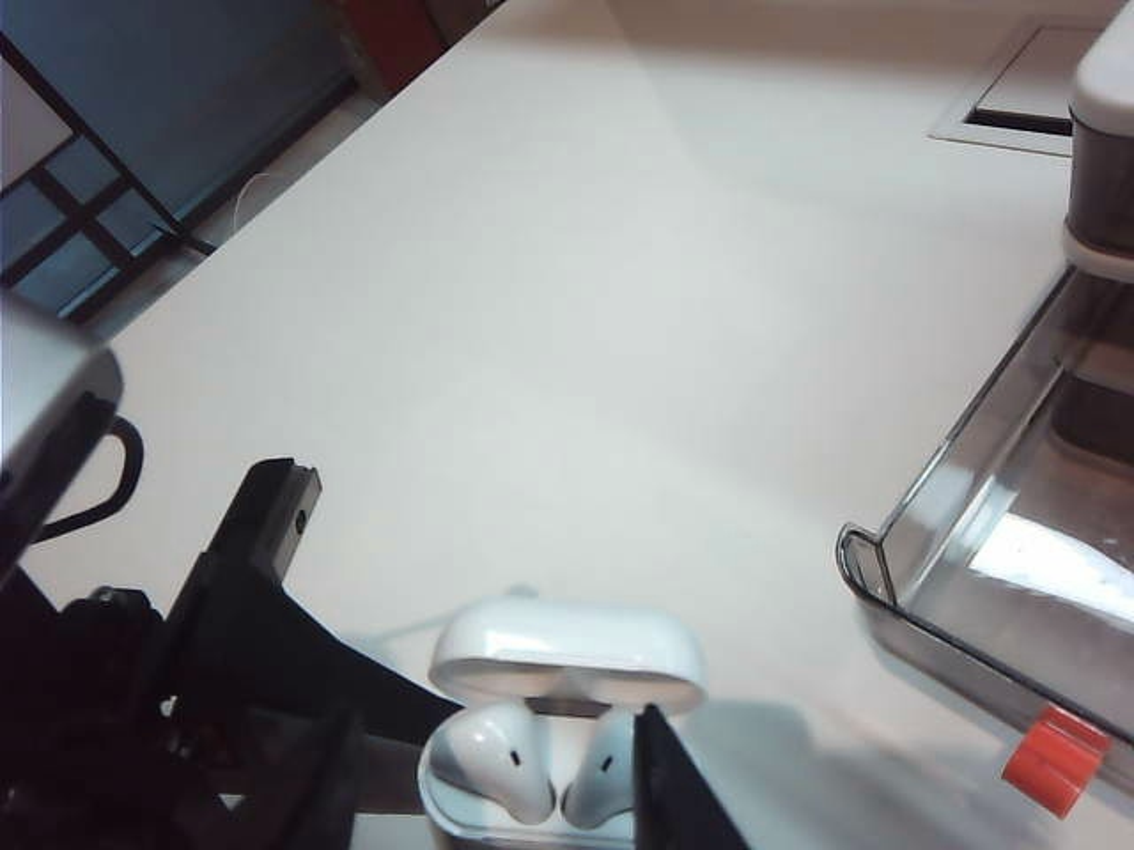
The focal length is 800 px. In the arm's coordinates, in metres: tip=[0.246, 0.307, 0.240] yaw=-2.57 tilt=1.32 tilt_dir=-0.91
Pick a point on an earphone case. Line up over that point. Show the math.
Earphone case: at (562, 735)
Going straight down, the gripper lands at: (585, 818)
Gap right in the picture: about -0.004 m
Gap up in the picture: about 0.014 m
Picture right, in the arm's axes = (cos(yaw), sin(yaw)) = (cos(-2.57), sin(-2.57)) = (-0.841, -0.541)
Picture up, in the arm's axes = (-sin(yaw), cos(yaw)) = (0.541, -0.841)
Move = gap right * picture right + gap up * picture up = -0.004 * (-0.841, -0.541) + 0.014 * (0.541, -0.841) = (0.011, -0.010) m
Target = tip + move = (0.246, 0.307) + (0.011, -0.010) = (0.257, 0.297) m
Length of the move = sqrt(0.011^2 + (-0.010)^2) = 0.015 m
Lined up to begin with (within 0.02 m)? 0.015 < 0.02, so yes
